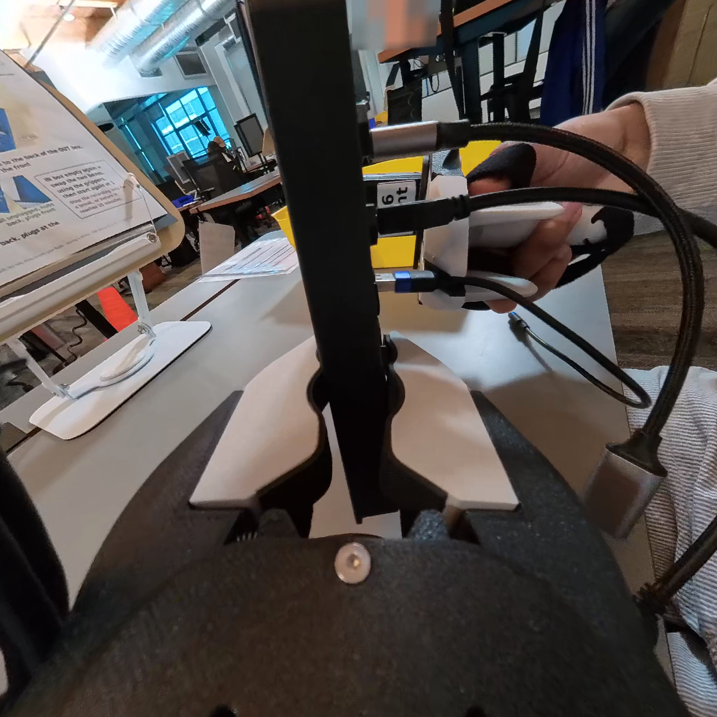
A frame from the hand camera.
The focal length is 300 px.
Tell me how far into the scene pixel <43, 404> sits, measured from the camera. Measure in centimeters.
Pixel <43, 404> sits about 42.1 centimeters away.
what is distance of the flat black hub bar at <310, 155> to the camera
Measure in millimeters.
It's roughly 71 millimeters from the lens.
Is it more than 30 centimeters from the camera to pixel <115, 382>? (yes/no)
yes
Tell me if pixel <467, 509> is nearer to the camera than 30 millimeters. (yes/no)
no
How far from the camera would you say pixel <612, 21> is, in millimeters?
Somewhere near 1270 millimeters.
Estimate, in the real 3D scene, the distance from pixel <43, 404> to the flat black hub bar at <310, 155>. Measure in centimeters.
Roughly 56.5 centimeters in a straight line.
